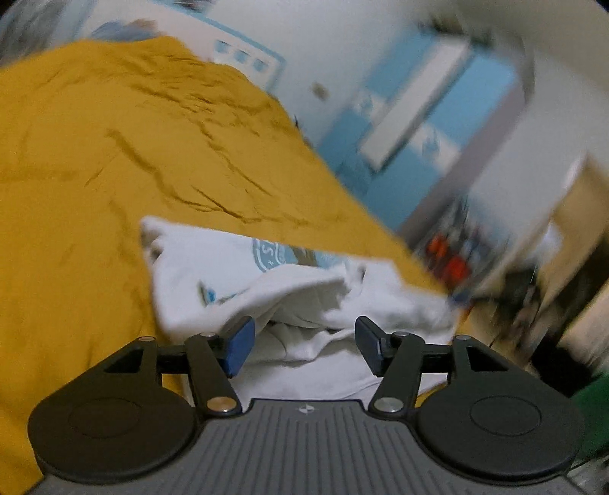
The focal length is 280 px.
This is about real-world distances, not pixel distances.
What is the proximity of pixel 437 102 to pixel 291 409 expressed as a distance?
215.1 centimetres

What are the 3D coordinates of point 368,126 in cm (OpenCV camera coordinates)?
(52.7, -103.0, 215.7)

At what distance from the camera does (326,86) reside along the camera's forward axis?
2.09m

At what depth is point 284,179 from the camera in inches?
33.44

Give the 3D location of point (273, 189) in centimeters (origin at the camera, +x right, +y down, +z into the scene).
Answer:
(-8.2, -16.5, 73.8)

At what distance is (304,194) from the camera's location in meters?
0.85

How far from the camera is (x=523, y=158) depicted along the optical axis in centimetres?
164.7

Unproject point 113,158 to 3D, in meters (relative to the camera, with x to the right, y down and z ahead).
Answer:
(-0.353, -0.173, 0.420)

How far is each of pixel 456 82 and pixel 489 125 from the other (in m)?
0.39

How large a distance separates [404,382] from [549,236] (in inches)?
91.00

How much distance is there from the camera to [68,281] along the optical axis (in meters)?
0.19

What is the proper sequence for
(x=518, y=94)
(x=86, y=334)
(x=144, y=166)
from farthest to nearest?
(x=518, y=94) > (x=144, y=166) > (x=86, y=334)

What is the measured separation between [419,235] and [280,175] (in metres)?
1.55

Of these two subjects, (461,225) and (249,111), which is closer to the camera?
(249,111)

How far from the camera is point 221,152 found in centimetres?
75.0

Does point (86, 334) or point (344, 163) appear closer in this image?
point (86, 334)

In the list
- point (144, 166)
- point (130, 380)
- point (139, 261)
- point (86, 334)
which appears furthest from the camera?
point (144, 166)

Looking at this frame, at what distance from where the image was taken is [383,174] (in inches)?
80.25

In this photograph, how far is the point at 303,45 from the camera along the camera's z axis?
173.6cm

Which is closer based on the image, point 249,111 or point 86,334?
point 86,334

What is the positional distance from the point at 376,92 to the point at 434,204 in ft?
3.58

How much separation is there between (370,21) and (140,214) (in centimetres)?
243.8

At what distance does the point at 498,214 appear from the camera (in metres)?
1.84
